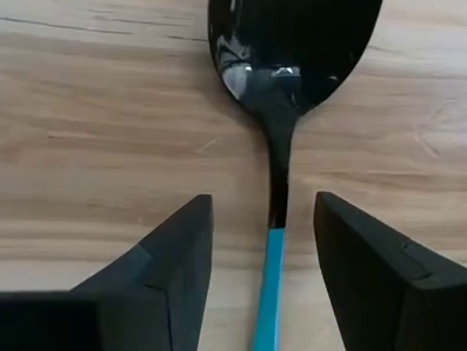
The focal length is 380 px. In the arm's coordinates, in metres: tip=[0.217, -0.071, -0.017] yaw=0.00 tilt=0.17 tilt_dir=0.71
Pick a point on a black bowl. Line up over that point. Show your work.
Black bowl: at (299, 1)
Going straight down, the gripper lands at: (261, 208)
Offset right in the picture ~ 0.007 m
Offset up in the picture ~ 0.055 m
Picture right, in the arm's axes = (cos(yaw), sin(yaw)) = (cos(0.00), sin(0.00)) = (1.000, 0.000)
Picture up, in the arm's axes = (-sin(yaw), cos(yaw)) = (0.000, 1.000)
Move = offset right * picture right + offset up * picture up = 0.007 * (1.000, 0.000) + 0.055 * (0.000, 1.000) = (0.007, 0.055) m
Target = tip + move = (0.217, -0.071) + (0.007, 0.055) = (0.224, -0.016) m
Distance to move = sqrt(0.007**2 + 0.055**2) = 0.055 m
Lined up to begin with (within 0.02 m)? 0.055 >= 0.02, so no
